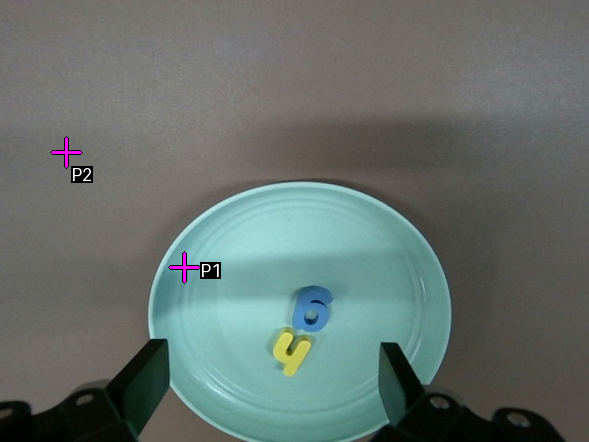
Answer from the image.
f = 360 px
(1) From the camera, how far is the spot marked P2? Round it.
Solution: I'd say 0.23 metres.
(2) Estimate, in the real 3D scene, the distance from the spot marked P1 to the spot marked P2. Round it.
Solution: Roughly 0.11 metres in a straight line.
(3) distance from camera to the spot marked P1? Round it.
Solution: Close to 0.24 metres.
